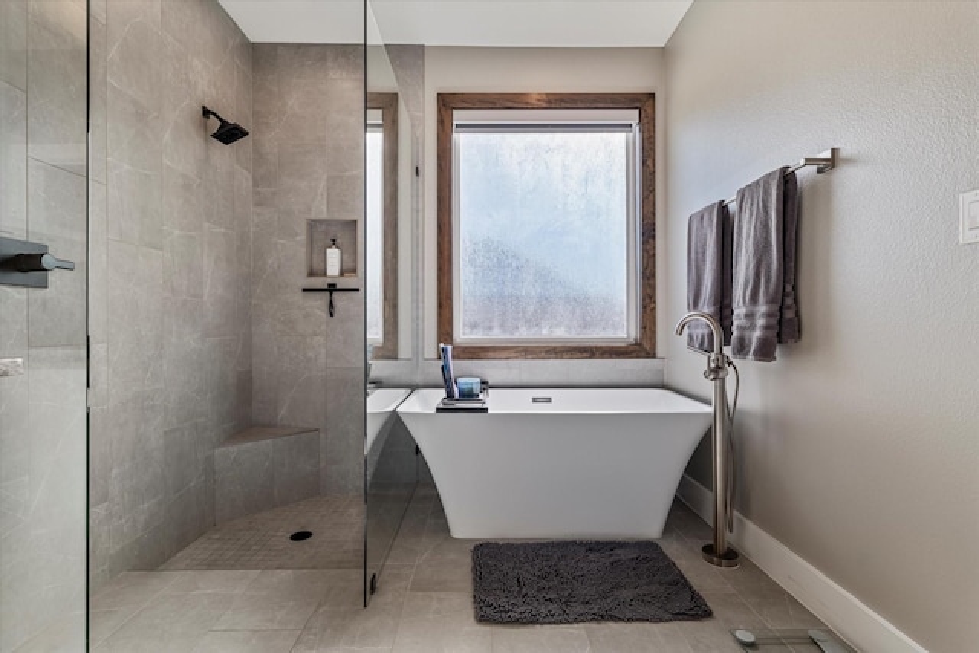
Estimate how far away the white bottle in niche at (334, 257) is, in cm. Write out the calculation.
Opposite edges: (333, 237), (333, 277)
Real size ≈ 23.2 cm
Size in pixels = 277 - 237 = 40 px
Focal length ≈ 460 px
Depth = focal length × real size / size in pixels = 460 × 23.2 / 40 = 266.8 cm
